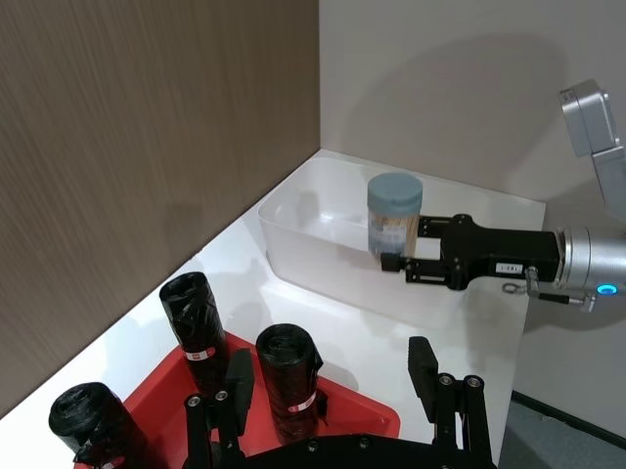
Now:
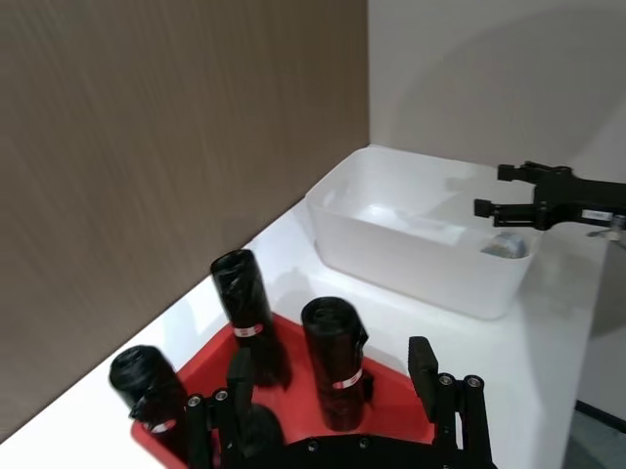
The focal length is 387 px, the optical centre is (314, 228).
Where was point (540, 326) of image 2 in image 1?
[480, 334]
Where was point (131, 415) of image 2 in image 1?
[76, 460]
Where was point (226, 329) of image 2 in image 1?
[175, 353]
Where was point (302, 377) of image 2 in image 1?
[256, 395]
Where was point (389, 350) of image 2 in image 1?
[341, 363]
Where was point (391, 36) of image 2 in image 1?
[342, 45]
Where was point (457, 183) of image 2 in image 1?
hidden
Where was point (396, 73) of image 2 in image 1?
[347, 81]
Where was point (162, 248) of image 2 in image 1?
[105, 264]
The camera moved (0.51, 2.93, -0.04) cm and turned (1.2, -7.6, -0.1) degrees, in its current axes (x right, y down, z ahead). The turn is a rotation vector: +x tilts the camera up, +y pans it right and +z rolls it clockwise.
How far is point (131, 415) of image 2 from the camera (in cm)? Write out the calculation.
Same point in image 1: (76, 460)
Lens distortion: small
Corrected for the turn = (76, 460) rotated by (-1.2, 7.6, 0.1) degrees = (139, 454)
Disparity in y = 454 - 415 = 39 px
Pixels from centre = 454 - 228 = 226 px
Depth = (focal length * move down - pixels from centre * move ahead) / disparity = (387 * 2.93 - 226 * (-0.04)) / 39 = (1133.91 - (-9.04)) / 39 = 1142.95 / 39 = 29.3 cm
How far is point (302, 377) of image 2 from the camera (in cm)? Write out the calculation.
Same point in image 1: (256, 395)
Lens distortion: small
Corrected for the turn = (256, 395) rotated by (-1.2, 7.6, 0.1) degrees = (307, 403)
Disparity in y = 403 - 377 = 26 px
Pixels from centre = 403 - 228 = 175 px
Depth = (focal length * move down - pixels from centre * move ahead) / disparity = (387 * 2.93 - 175 * (-0.04)) / 26 = (1133.91 - (-7)) / 26 = 1140.91 / 26 = 43.9 cm
